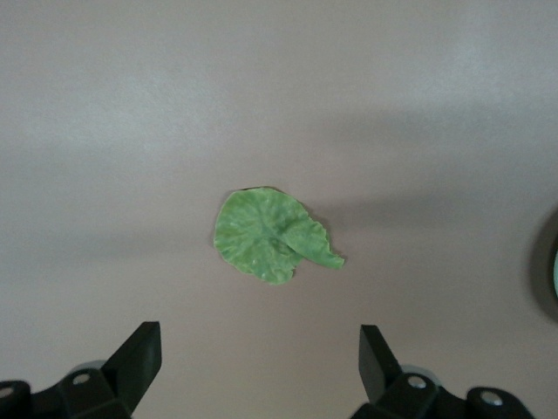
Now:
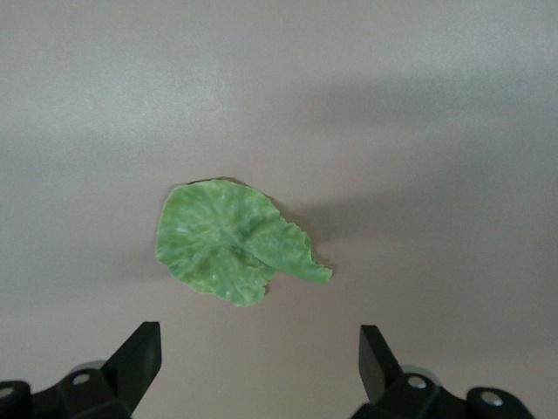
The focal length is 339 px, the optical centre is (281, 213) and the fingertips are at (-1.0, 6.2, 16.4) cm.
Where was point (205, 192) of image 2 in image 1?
[255, 196]
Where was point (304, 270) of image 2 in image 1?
[323, 258]
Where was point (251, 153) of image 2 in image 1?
[289, 169]
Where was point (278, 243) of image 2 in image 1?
[306, 237]
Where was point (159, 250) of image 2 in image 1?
[217, 238]
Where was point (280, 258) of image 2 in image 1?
[306, 248]
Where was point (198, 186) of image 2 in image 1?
[250, 192]
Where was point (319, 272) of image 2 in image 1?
[334, 260]
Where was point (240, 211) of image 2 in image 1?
[278, 212]
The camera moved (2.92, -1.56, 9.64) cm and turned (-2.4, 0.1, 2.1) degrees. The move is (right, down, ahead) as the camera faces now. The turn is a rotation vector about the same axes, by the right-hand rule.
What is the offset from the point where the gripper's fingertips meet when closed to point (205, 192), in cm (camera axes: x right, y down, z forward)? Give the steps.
Match in image 1: (255, 196)
Lens distortion: small
With the camera's turn undone = (255, 196) rotated by (2.4, -0.1, -2.1) degrees = (253, 183)
Parallax in x = 253 - 205 = 48 px
Pixels from centre = 253 - 281 = -28 px
Depth = (focal length * move right - pixels from centre * move ahead) / parallax = (339 * 2.92 - (-28) * 9.64) / 48 = (989.88 - (-269.92)) / 48 = 1259.8 / 48 = 26.2 cm
Right of the camera = (x - centre x) * depth / focal length = (205 - 281) * 26.2 / 339 = -5.9 cm
Down from the camera = (y - centre y) * depth / focal length = (192 - 213) * 26.2 / 339 = -1.6 cm
Offset = (right, down, depth) - fingertips = (-5.9, -1.6, 26.2) - (-1.0, 6.2, 16.4) = (-4.9, -7.8, 9.8) cm
Between the fingers? no
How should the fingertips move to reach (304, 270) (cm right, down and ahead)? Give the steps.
Match in image 1: (323, 258)
Lens distortion: small
With the camera's turn undone = (323, 258) rotated by (2.4, -0.1, -2.1) degrees = (324, 242)
Parallax in y = 242 - 270 = -28 px
Pixels from centre = 242 - 213 = 29 px
Depth = (focal length * move down - pixels from centre * move ahead) / parallax = (339 * (-1.56) - 29 * 9.64) / (-28) = (-528.84 - 279.56) / (-28) = -808.4 / (-28) = 28.9 cm
Right of the camera = (x - centre x) * depth / focal length = (304 - 281) * 28.9 / 339 = 2.0 cm
Down from the camera = (y - centre y) * depth / focal length = (270 - 213) * 28.9 / 339 = 4.9 cm
Offset = (right, down, depth) - fingertips = (2.0, 4.9, 28.9) - (-1.0, 6.2, 16.4) = (3.0, -1.3, 12.5) cm
Between the fingers? no
